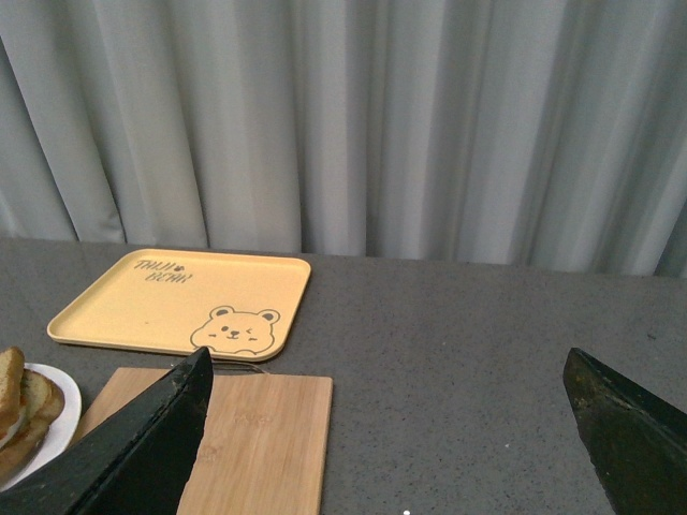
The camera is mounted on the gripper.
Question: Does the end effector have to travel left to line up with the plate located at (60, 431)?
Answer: Yes.

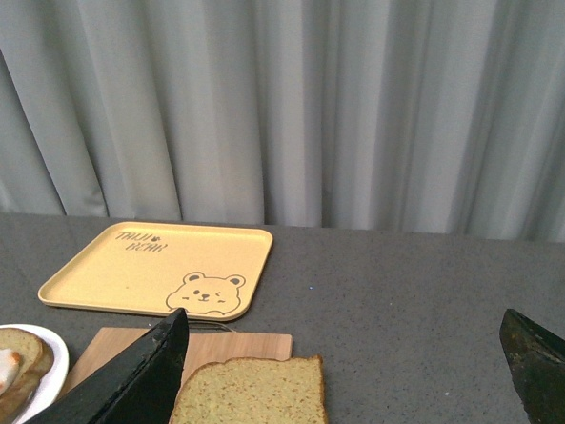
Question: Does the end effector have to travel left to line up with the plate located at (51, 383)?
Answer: Yes.

